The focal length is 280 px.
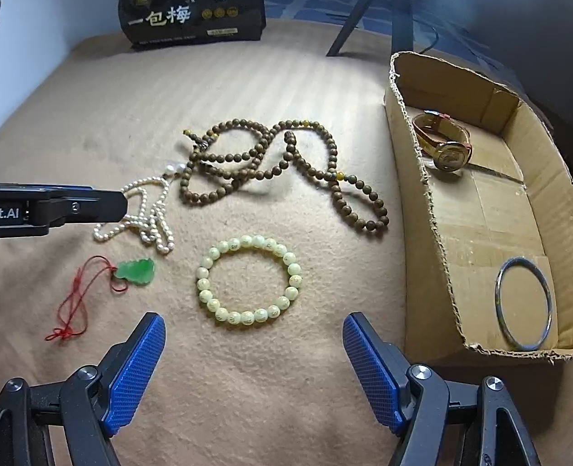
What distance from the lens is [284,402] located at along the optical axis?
13.2 centimetres

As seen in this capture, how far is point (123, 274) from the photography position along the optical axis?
0.164m

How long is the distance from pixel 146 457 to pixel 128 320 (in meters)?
0.090

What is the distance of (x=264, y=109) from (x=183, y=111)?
0.084 m

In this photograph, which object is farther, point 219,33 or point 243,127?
point 219,33

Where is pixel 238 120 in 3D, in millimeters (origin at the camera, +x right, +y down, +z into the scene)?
(-41, -102, 237)

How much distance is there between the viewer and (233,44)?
0.346 metres

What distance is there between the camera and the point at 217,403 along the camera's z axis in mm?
130

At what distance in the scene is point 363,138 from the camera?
232mm

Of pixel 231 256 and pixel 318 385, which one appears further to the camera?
pixel 231 256

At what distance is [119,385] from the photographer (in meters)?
0.062

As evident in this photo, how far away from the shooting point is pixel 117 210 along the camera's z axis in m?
0.144

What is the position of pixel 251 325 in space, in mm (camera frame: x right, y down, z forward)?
(-20, 53, 154)

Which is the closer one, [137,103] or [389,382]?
[389,382]

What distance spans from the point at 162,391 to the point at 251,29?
0.452 m

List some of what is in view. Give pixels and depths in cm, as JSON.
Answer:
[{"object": "cardboard box", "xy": [409, 193], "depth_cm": 16.5}]

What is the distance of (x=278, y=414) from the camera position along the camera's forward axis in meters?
0.128

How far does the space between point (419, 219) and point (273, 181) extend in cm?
10.9
